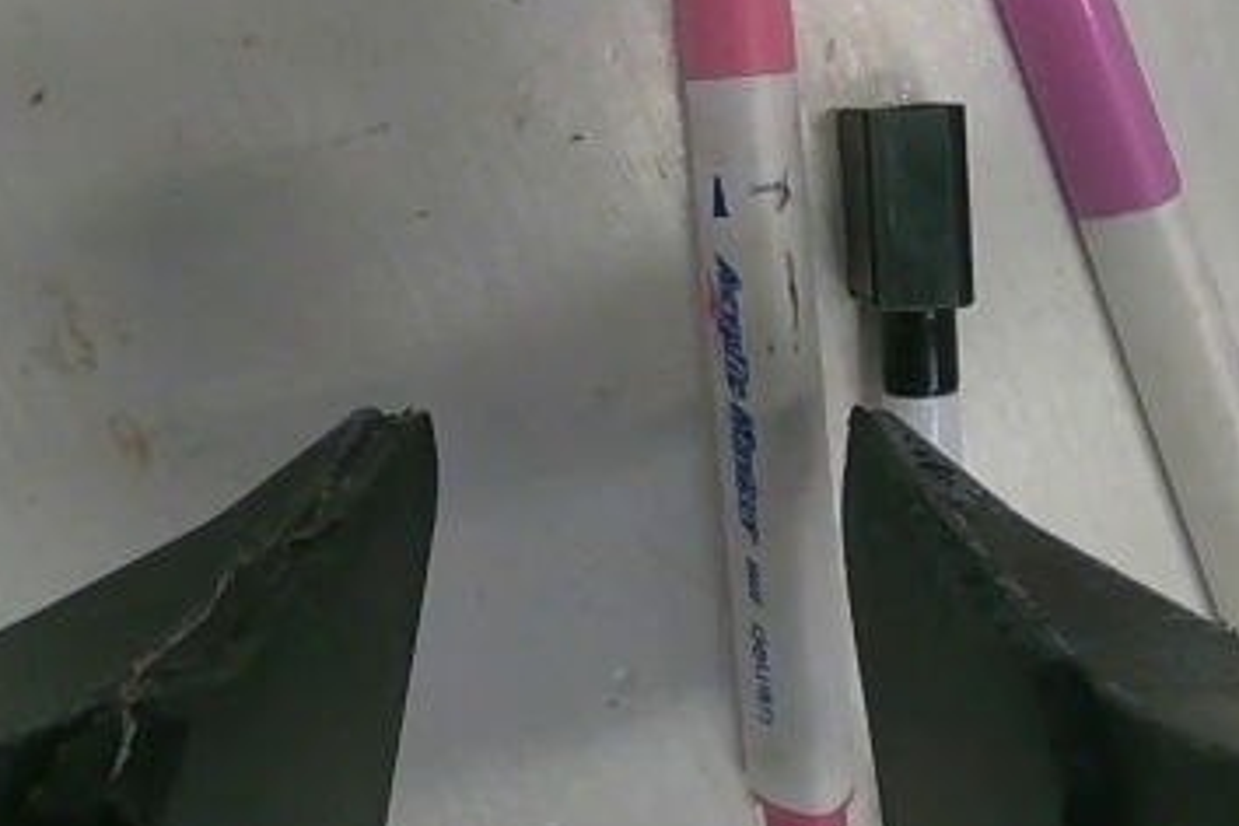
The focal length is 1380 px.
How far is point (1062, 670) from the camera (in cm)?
7.9
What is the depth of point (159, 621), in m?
0.087
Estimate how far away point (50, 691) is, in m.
0.074
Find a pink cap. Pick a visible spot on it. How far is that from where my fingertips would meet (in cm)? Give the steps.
Where the fingertips would meet: at (632, 443), depth: about 14.9 cm
Pink cap: at (1107, 148), depth: about 15.8 cm
Forward = object depth - fingertip depth = 15.8 - 14.9 = 0.9 cm
Right of the fingertips: about 5.5 cm
Down from the fingertips: about -3.3 cm
Total distance = sqrt(forward^2 + right^2 + down^2) = sqrt(0.9^2 + 5.5^2 + (-3.3)^2) = 6.5 cm
